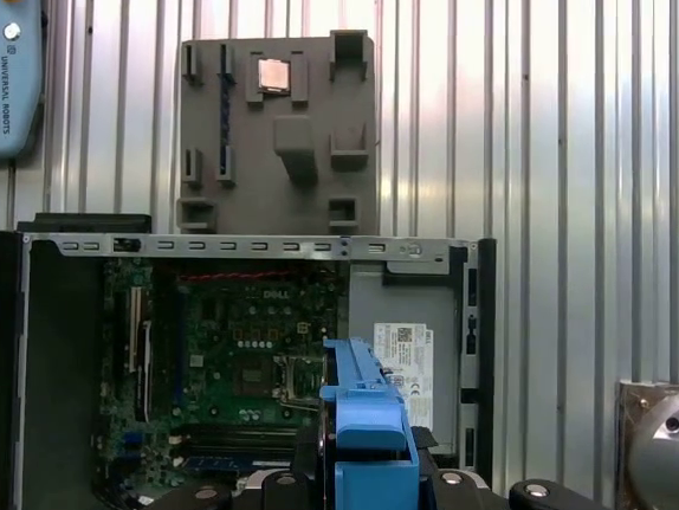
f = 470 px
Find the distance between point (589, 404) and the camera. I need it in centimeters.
about 49.6 centimeters
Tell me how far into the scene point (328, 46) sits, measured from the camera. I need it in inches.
about 19.9 inches
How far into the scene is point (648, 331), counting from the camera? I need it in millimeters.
about 501 millimeters
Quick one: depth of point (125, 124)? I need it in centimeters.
about 51.0 centimeters
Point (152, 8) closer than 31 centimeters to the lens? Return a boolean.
false
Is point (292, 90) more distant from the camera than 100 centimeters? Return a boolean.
false
